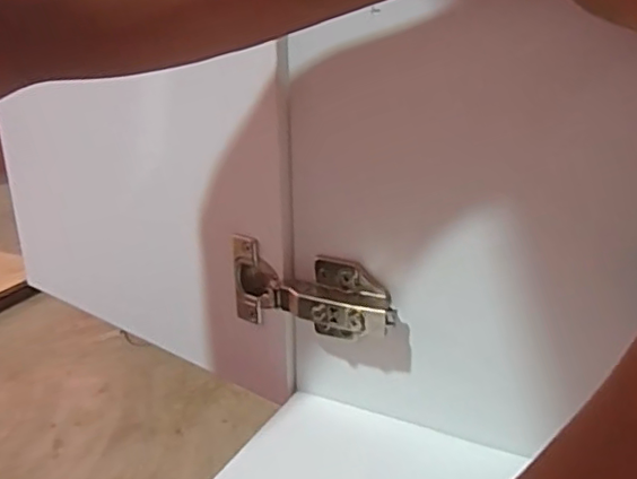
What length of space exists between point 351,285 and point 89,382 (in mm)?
1110

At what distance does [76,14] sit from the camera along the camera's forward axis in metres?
0.263

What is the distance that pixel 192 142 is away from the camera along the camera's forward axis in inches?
21.76

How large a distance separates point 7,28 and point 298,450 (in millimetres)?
266

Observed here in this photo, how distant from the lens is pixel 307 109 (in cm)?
37.7

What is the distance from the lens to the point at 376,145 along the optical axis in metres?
0.372

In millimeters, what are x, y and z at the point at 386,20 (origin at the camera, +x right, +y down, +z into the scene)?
(36, -114, 335)

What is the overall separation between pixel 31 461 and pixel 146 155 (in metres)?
0.805

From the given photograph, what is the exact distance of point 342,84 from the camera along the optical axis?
363 mm

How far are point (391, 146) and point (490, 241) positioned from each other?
78mm

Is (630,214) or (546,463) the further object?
(630,214)

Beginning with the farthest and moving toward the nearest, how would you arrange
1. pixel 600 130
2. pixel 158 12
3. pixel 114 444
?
pixel 114 444
pixel 600 130
pixel 158 12

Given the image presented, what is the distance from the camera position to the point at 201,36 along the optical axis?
0.927ft

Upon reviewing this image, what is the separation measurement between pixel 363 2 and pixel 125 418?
3.639 feet

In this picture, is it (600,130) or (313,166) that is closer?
(600,130)

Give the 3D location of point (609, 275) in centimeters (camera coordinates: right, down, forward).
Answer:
(15.3, 1.9, 33.8)

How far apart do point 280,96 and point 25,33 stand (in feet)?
0.502

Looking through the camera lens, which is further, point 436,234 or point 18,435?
point 18,435

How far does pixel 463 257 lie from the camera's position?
14.49 inches

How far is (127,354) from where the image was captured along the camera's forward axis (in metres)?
1.458

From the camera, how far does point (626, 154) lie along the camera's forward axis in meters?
0.317

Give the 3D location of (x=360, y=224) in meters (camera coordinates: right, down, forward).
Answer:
(0.026, -0.009, 0.388)

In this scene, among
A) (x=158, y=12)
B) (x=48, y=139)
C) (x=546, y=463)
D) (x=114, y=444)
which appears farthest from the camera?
(x=114, y=444)
